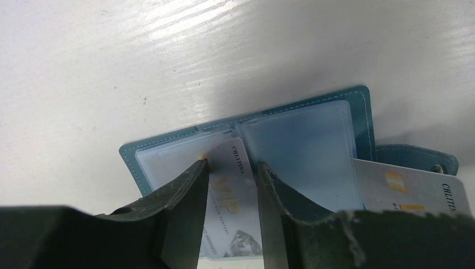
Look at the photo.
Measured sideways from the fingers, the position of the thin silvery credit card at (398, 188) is 8.4cm to the right.
